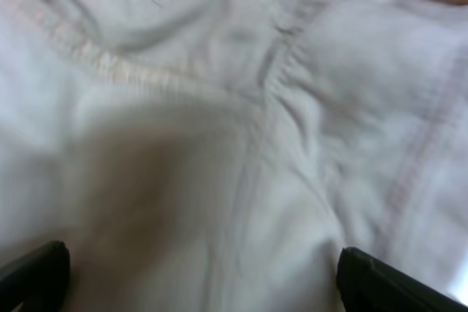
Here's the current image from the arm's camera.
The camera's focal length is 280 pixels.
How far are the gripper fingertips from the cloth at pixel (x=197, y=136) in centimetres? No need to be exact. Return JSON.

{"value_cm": 4}

